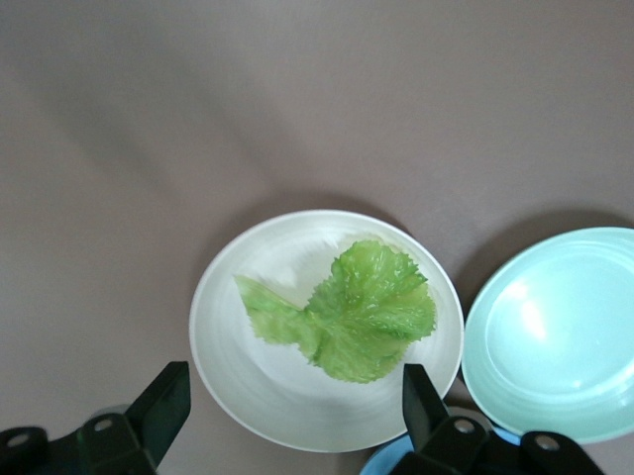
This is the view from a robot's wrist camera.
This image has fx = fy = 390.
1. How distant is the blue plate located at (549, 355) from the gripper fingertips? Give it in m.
0.274
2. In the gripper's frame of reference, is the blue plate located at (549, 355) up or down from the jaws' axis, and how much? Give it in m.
down: 0.053
